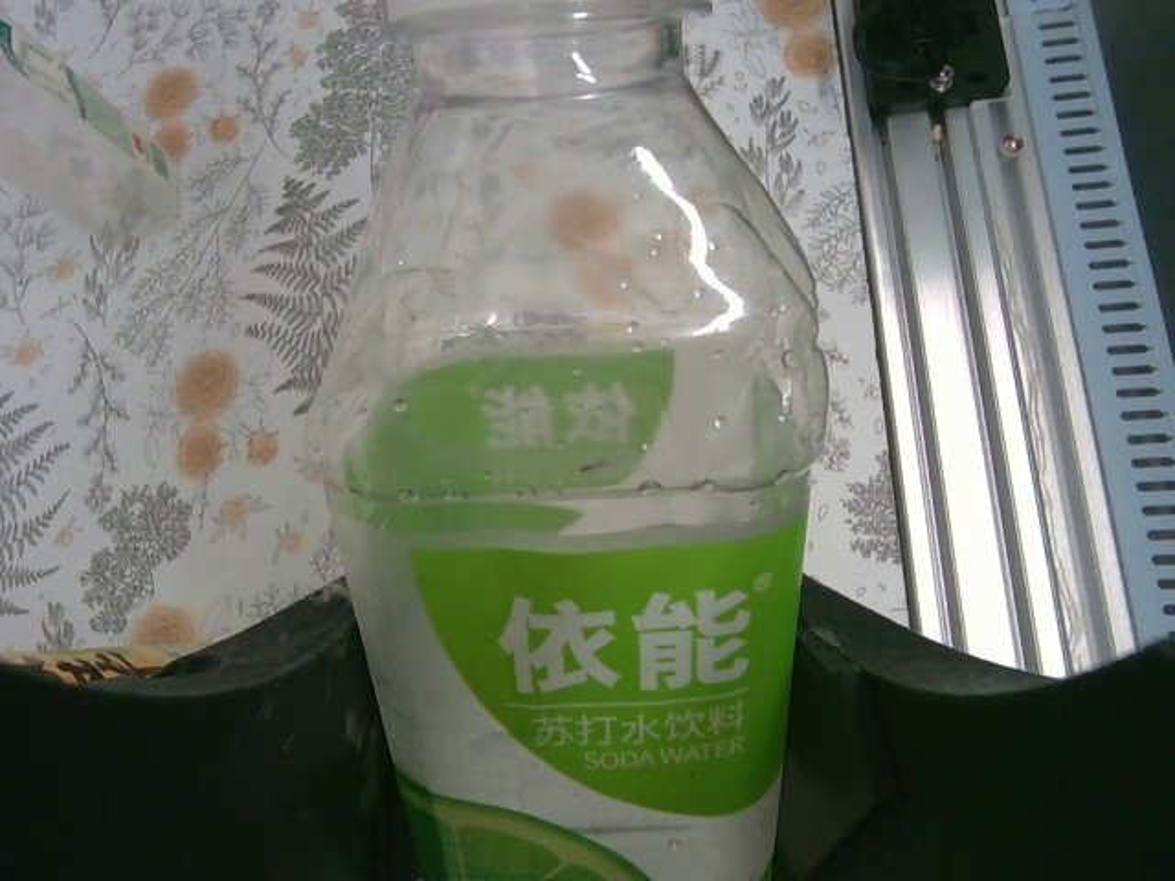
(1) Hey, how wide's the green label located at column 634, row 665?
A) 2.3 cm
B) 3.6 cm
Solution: B) 3.6 cm
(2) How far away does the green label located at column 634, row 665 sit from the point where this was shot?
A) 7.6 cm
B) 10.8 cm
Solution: A) 7.6 cm
